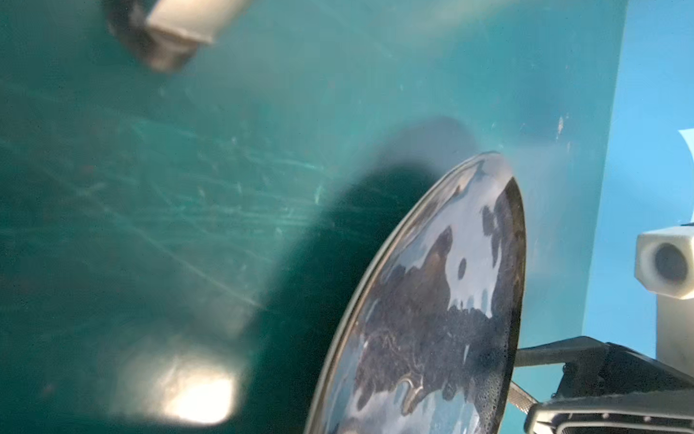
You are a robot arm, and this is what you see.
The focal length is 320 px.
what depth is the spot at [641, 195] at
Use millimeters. Approximately 546 mm.
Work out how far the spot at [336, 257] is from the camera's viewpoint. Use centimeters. Approximately 10.6 cm.
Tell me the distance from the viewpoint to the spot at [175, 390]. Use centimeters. Approximately 6.8 cm.
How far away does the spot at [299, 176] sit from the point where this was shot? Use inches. Approximately 3.7 in.
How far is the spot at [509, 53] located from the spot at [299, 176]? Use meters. Approximately 0.164 m.
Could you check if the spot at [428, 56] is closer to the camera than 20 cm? Yes.
